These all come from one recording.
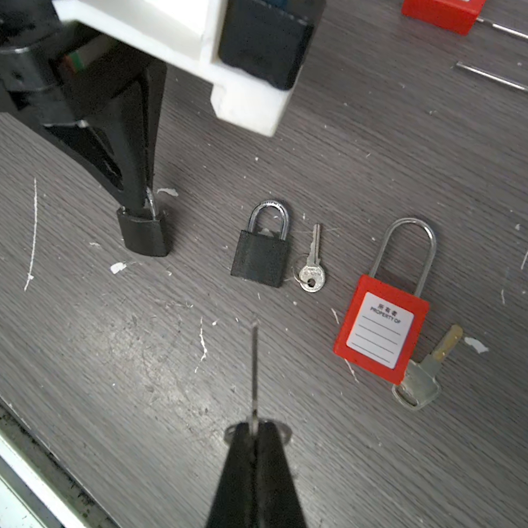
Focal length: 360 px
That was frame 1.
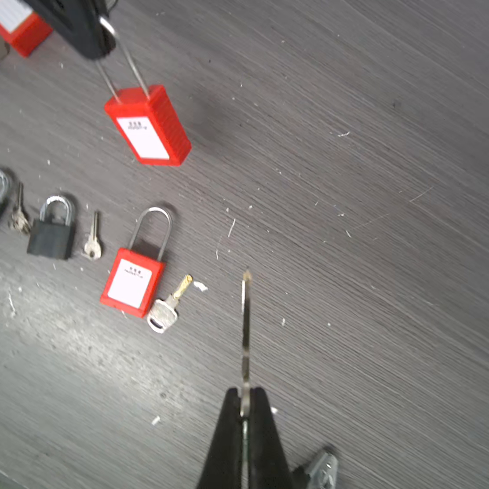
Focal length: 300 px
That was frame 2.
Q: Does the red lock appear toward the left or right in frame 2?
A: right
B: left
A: B
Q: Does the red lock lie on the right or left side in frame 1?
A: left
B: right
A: B
